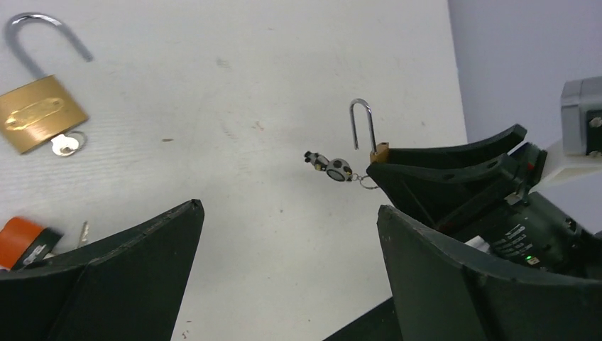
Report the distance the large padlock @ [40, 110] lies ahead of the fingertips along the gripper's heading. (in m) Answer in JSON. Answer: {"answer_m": 0.148}
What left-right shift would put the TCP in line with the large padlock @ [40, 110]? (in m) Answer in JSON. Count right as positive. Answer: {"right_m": -0.245}
